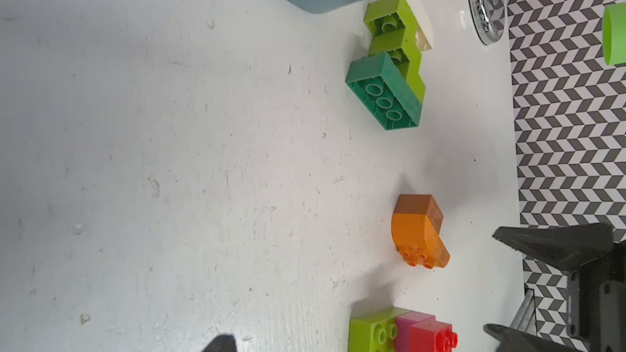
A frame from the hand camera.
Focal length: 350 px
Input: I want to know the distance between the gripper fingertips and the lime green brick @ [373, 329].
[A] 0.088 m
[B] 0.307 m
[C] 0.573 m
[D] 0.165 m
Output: D
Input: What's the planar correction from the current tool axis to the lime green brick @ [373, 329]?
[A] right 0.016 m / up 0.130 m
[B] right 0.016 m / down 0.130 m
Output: B
